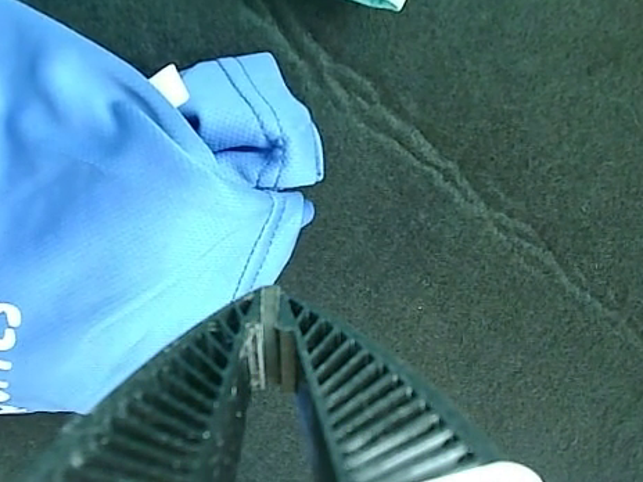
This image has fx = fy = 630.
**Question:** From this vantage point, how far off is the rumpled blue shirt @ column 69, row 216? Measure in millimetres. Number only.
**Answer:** 175

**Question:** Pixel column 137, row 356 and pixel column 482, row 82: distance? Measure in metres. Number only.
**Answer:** 0.146

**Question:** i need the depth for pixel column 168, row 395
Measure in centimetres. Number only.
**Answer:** 9.8

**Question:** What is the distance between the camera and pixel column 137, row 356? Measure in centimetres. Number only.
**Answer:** 18.7

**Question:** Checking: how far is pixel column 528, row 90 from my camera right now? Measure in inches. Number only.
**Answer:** 8.7

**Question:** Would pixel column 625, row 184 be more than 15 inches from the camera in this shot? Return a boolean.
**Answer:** false

